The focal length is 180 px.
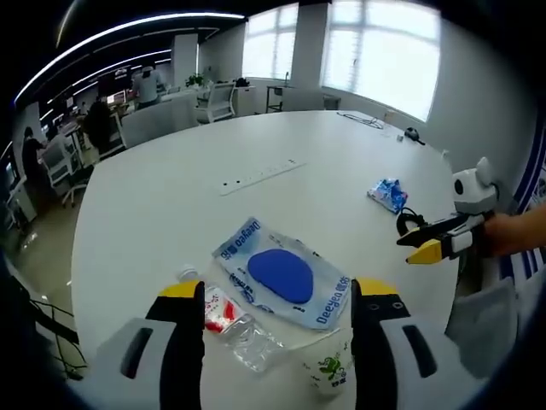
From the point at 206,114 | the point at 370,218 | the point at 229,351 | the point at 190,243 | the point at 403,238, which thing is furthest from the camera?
the point at 206,114

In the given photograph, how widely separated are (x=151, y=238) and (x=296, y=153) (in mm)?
513

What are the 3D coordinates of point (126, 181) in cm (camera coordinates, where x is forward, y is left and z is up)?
(42.3, 48.8, 6.9)

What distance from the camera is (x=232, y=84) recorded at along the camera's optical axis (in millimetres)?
2017

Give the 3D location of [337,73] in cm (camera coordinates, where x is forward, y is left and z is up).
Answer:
(209.7, -89.3, 194.7)

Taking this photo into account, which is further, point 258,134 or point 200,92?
point 200,92

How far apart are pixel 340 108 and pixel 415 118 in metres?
1.130

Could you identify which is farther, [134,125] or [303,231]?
[134,125]

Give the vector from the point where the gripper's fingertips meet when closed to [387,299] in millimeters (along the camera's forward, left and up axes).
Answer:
(-52, -61, -1)

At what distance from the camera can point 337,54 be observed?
191.1cm

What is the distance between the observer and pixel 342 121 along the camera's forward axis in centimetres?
111.2

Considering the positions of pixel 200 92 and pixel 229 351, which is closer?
pixel 229 351

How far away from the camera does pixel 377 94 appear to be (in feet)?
6.029

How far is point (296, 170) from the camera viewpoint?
0.521 metres

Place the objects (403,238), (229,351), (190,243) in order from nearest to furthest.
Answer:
(229,351)
(403,238)
(190,243)

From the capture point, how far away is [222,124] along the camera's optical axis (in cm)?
84.2

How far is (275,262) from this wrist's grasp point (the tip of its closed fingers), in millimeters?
158

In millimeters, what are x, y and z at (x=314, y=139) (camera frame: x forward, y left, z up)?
(742, -158, 276)

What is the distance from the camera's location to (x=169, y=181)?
435mm

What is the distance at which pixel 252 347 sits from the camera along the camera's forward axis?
17.9cm

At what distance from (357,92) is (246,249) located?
105.76 inches

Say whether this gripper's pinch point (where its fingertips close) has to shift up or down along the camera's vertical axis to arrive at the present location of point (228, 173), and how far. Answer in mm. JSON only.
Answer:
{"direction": "up", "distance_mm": 131}

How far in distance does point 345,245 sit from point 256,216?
0.612 feet

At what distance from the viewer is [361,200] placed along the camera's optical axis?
0.437 meters

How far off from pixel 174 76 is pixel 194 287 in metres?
6.085

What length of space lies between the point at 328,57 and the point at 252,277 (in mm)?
3082

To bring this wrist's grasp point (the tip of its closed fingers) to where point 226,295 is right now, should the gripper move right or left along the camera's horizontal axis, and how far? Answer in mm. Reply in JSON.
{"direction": "left", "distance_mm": 61}
